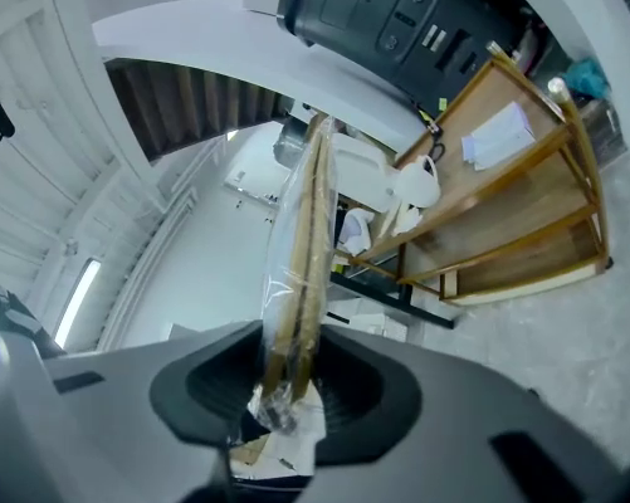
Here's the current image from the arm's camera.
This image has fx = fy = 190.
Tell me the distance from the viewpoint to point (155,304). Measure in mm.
2327 mm
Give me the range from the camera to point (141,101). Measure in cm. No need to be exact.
101 cm
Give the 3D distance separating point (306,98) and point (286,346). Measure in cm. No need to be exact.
95 cm
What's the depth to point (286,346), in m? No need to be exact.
0.10 m
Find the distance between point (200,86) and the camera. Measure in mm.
1351 mm
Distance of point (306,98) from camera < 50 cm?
No
